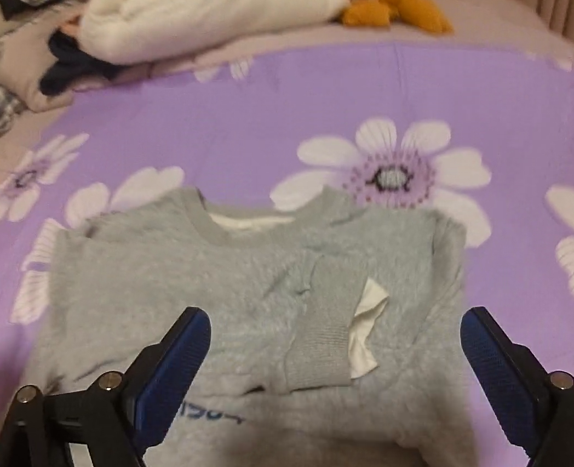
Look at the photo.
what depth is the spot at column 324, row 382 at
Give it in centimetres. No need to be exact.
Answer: 19 centimetres
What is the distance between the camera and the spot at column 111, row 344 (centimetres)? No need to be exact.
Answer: 23 centimetres
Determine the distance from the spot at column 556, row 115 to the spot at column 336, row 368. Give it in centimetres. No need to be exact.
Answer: 49 centimetres
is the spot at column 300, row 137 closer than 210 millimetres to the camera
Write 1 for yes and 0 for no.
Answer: 0
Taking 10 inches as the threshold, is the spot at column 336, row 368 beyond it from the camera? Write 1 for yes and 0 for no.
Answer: 0
